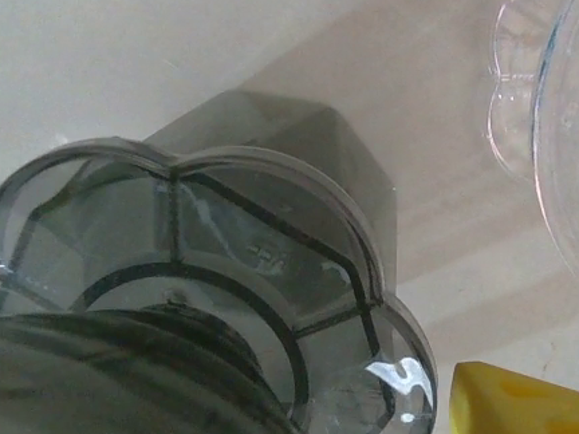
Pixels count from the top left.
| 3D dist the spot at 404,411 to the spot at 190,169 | 6.0 centimetres |
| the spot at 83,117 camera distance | 19.4 centimetres |
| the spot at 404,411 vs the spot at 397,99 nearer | the spot at 404,411 |
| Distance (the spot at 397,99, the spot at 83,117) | 11.3 centimetres |
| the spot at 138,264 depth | 9.7 centimetres |
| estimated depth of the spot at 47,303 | 10.3 centimetres |
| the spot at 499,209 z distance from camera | 18.4 centimetres |
